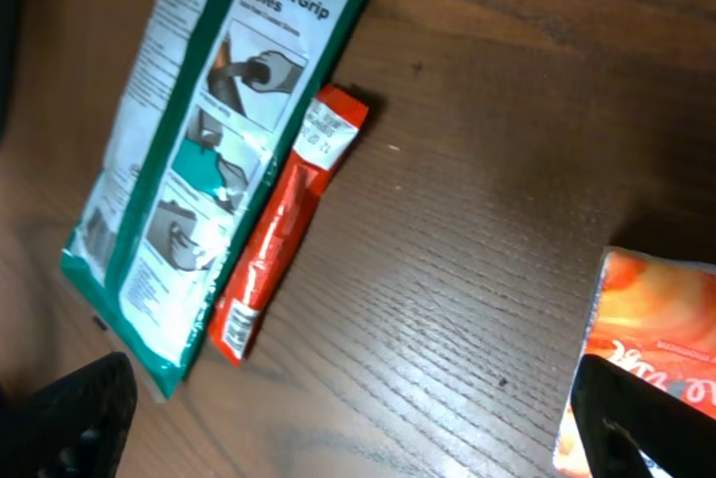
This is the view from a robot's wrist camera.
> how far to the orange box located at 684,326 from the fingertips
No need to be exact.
around 96 mm
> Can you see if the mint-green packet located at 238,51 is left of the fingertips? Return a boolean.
true
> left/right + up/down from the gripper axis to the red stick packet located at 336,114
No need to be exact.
6 mm to the left; 39 mm up
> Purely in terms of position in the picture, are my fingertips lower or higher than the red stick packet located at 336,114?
lower
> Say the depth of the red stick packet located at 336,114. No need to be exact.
around 195 mm
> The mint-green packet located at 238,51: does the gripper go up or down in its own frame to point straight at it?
up
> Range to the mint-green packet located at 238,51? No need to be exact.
around 216 mm
